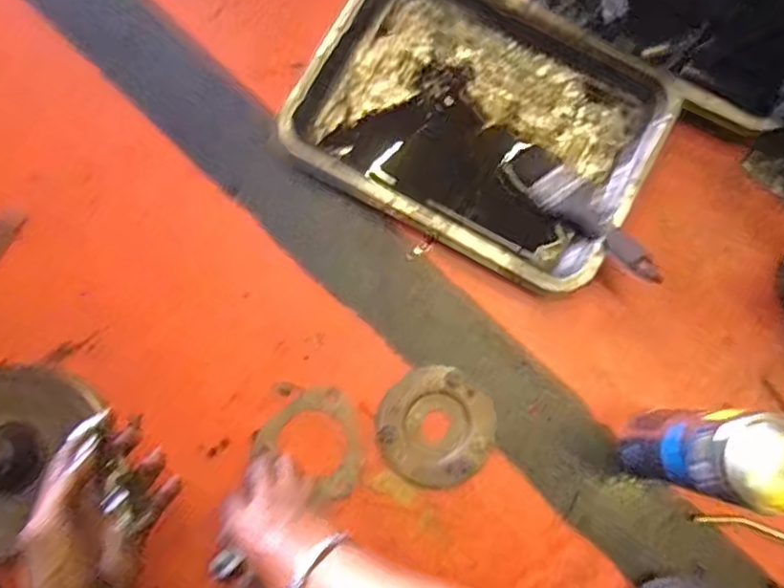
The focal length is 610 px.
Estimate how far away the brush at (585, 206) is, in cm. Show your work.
Edge pixels: (499, 163), (660, 275)
Actual size parallel to the image plane ~ 19.3 cm
Apparent size = sqrt((660 - 499)**2 + (275 - 163)**2) = 196 px
Distance from the camera = focal length * actual size / apparent size = 610 * 19.3 / 196 = 60.1 cm
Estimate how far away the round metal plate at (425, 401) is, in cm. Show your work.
Edge pixels: (435, 365), (435, 490)
Actual size parallel to the image plane ~ 11.8 cm
Apparent size = 490 - 365 = 125 px
Distance from the camera = focal length * actual size / apparent size = 610 * 11.8 / 125 = 57.6 cm
